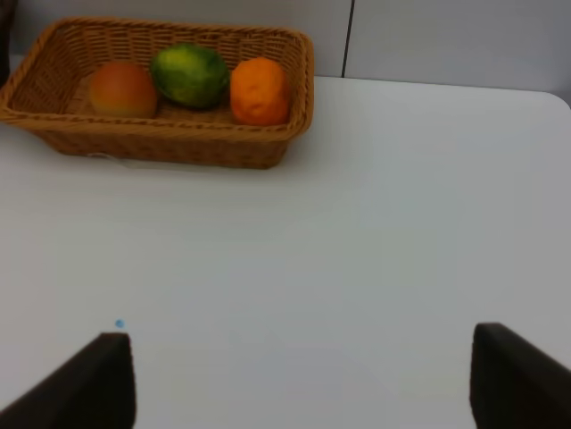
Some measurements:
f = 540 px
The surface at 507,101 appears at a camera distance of 64.4 cm.
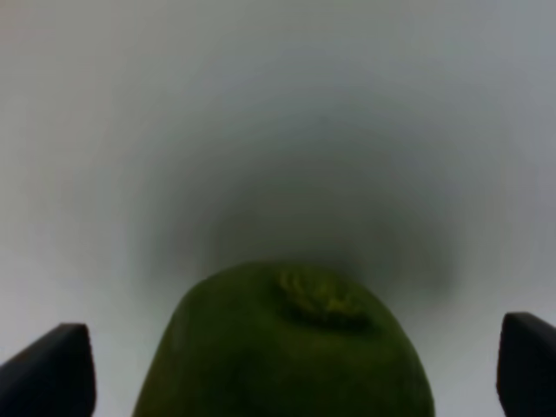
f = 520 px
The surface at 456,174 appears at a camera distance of 14.4 cm.
